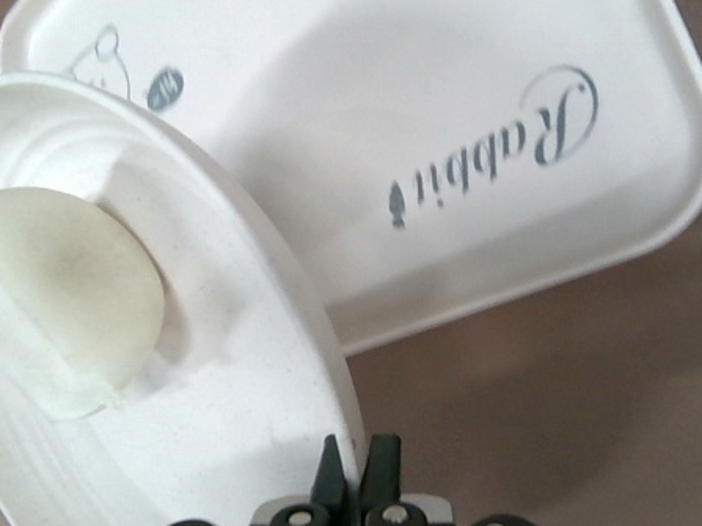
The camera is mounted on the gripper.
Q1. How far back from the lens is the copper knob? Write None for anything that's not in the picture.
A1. None

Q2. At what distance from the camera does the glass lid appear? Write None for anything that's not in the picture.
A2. None

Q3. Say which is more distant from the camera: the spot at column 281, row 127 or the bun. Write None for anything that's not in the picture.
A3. The spot at column 281, row 127 is deeper.

